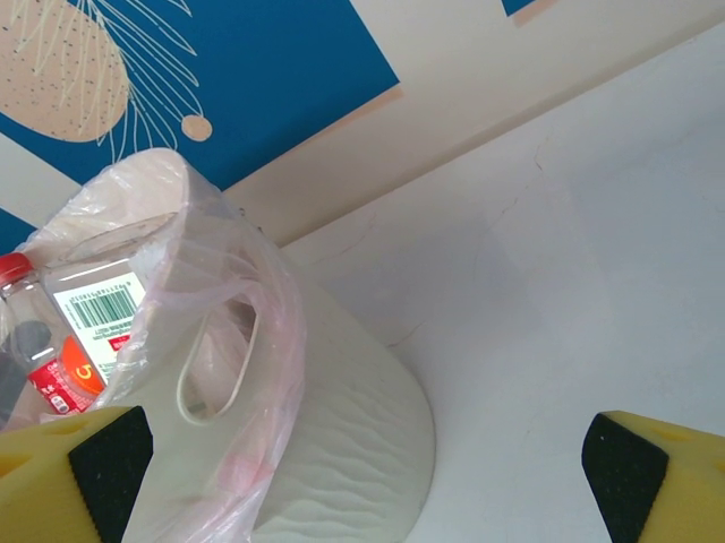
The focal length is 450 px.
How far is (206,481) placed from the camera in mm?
198

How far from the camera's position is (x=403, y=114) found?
52.6 centimetres

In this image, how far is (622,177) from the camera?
0.425 metres

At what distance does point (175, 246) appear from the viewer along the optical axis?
0.184 metres

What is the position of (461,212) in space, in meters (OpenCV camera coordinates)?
(0.118, -0.069, 0.516)

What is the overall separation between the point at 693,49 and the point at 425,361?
422 mm

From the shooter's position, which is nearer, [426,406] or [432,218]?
[426,406]

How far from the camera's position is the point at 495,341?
411 millimetres

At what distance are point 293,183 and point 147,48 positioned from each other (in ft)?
0.738

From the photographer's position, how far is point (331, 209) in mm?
638

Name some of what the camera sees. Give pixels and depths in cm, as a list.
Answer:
- liner (281, 328): 22.5 cm

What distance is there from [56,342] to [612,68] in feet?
1.975

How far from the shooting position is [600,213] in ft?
1.372

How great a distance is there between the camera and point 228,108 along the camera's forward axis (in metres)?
0.507

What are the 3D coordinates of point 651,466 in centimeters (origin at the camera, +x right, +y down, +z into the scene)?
(4.9, 3.3, 7.4)

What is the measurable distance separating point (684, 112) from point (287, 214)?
475 millimetres

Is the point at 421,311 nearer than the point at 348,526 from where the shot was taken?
No

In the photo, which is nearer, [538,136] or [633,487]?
[633,487]
